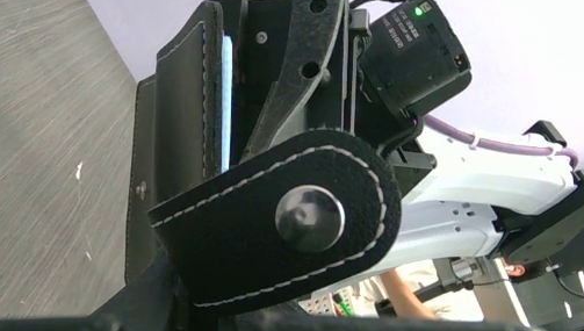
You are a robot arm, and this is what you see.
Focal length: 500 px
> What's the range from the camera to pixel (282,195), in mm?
77mm
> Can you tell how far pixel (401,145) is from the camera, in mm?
381mm
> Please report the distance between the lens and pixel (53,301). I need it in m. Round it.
0.34m
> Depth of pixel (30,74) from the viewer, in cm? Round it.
44cm
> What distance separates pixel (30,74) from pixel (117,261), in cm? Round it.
19cm
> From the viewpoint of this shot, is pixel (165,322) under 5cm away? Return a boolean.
False
